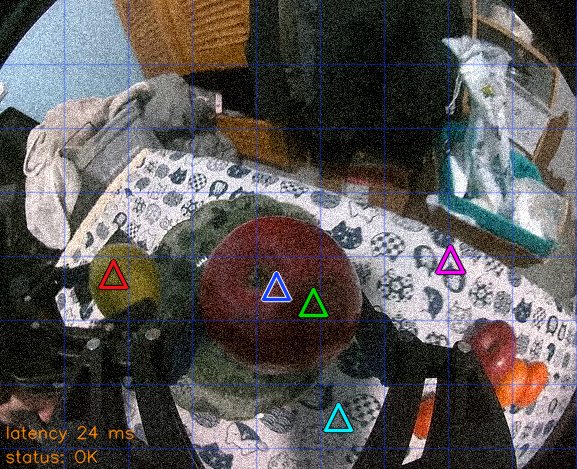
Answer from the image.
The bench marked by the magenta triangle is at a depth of 21 centimeters.
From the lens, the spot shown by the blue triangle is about 7 centimeters away.
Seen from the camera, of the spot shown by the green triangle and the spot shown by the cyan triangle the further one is the spot shown by the cyan triangle.
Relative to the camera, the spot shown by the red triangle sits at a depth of 13 centimeters.
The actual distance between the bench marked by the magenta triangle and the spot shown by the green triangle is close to 24 centimeters.
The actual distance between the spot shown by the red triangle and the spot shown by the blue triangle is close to 14 centimeters.
